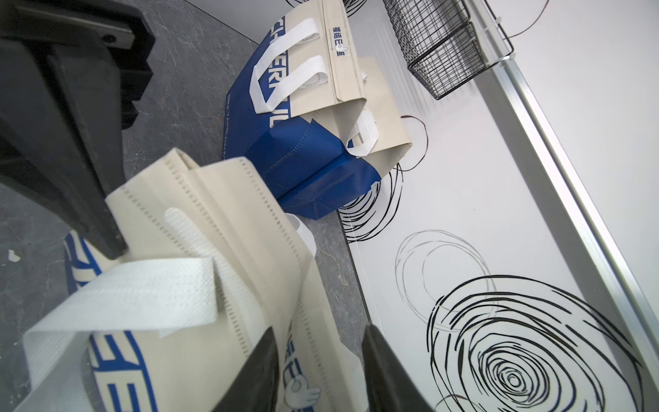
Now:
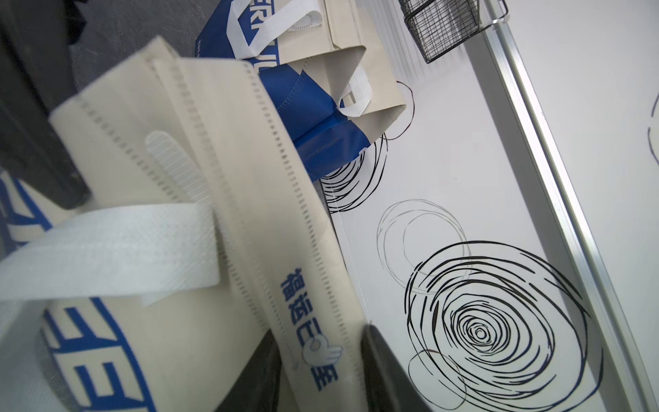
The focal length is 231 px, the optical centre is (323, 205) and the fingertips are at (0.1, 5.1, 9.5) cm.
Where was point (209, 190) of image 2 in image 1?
[210, 247]
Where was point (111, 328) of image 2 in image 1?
[135, 354]
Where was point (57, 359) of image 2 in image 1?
[96, 376]
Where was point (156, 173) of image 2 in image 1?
[172, 235]
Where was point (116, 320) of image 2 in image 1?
[140, 348]
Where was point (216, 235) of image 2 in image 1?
[215, 282]
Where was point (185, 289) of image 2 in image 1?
[188, 326]
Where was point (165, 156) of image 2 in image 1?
[178, 224]
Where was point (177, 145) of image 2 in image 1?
[186, 217]
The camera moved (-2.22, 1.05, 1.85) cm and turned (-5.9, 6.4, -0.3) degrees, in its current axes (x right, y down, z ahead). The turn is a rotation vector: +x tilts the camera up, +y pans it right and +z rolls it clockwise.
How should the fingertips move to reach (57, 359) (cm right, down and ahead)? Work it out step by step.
In image 1: (96, 376)
Lens distortion: small
With the camera's turn undone = (96, 376) rotated by (5.9, -6.4, 0.3) degrees = (58, 358)
Parallax in x = 58 - 57 = 1 px, too small to triangulate
Estimated depth: about 9.3 cm
Right of the camera: about -10.7 cm
Down from the camera: about 5.8 cm
From the fingertips = (right, down, depth) - fingertips = (-10.7, 5.8, 9.3) - (0.1, 5.1, 9.5) = (-10.8, 0.7, -0.2) cm
Would the fingertips close on that exact spot? no
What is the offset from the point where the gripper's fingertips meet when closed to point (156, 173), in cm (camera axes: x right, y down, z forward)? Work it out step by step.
In image 1: (172, 235)
Lens distortion: small, but non-square pixels can throw off triangulation
Estimated depth: about 7.8 cm
Right of the camera = (x - centre x) * depth / focal length = (156 - 323) * 7.8 / 231 = -5.6 cm
Down from the camera = (y - centre y) * depth / focal length = (173 - 205) * 7.8 / 231 = -1.1 cm
From the fingertips = (right, down, depth) - fingertips = (-5.6, -1.1, 7.8) - (0.1, 5.1, 9.5) = (-5.7, -6.2, -1.7) cm
Would the fingertips close on that exact spot? no
